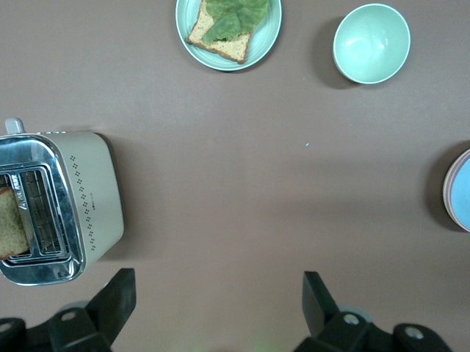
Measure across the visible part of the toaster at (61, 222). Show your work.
True size: about 25.4 cm
Edge pixels: (61, 132), (61, 282)
Apparent size = 282 - 132 = 150 px
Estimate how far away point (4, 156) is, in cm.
43.3
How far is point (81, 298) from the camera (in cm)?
67.4
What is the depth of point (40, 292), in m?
0.675
